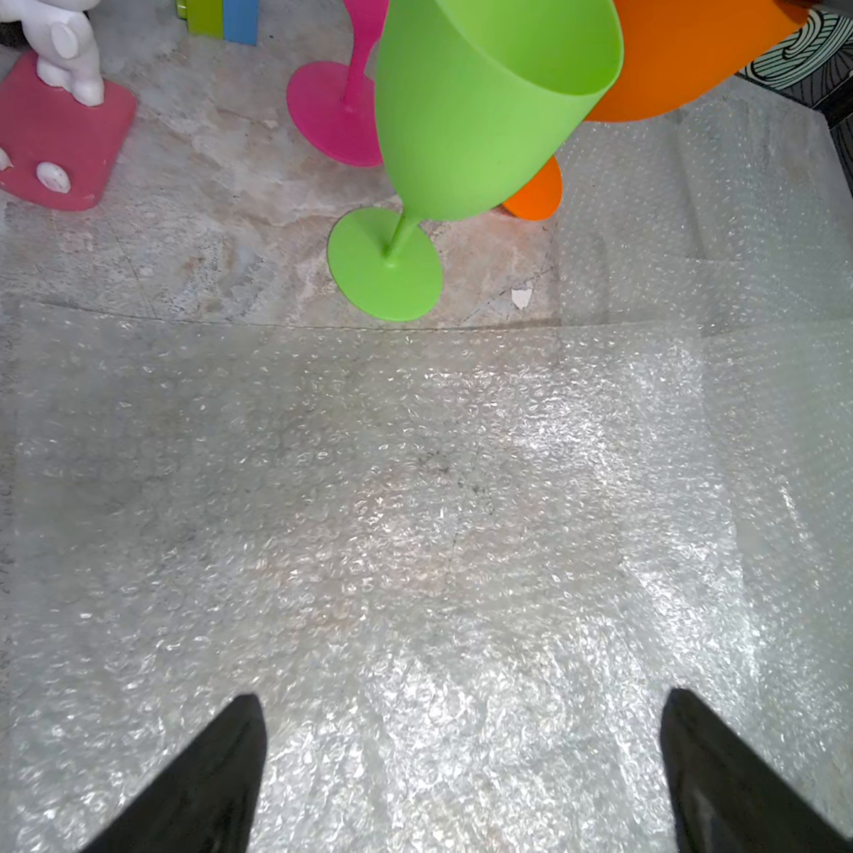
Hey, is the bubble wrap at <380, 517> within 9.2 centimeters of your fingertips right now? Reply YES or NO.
NO

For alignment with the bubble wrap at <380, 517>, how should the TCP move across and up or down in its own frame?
left 4.4 centimeters and down 6.7 centimeters

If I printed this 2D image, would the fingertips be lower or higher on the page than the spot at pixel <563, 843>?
higher

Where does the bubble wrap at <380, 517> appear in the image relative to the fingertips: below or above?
above

